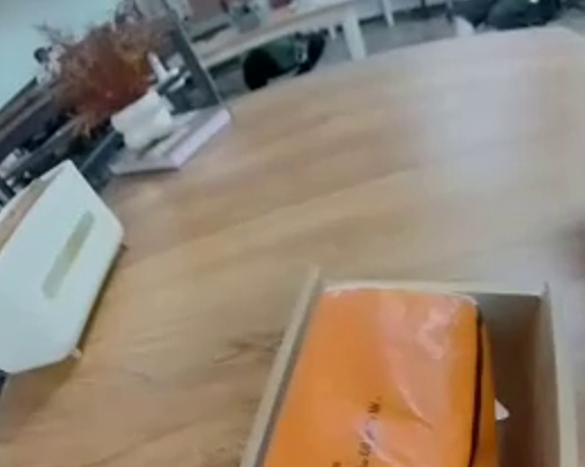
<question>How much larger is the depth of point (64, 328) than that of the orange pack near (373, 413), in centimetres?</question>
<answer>22.5</answer>
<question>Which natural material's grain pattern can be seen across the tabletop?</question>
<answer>Wood</answer>
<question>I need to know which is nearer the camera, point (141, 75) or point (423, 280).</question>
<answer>point (423, 280)</answer>
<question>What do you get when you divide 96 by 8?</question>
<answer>Dividing 96 by 8 gives 12.</answer>
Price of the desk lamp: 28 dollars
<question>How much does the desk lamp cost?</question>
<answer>28 dollars</answer>
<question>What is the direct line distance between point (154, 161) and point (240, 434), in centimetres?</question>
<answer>53.5</answer>
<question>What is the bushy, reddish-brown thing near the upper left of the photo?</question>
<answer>A bushy plant</answer>
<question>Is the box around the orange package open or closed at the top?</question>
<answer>The box is open at the top.</answer>
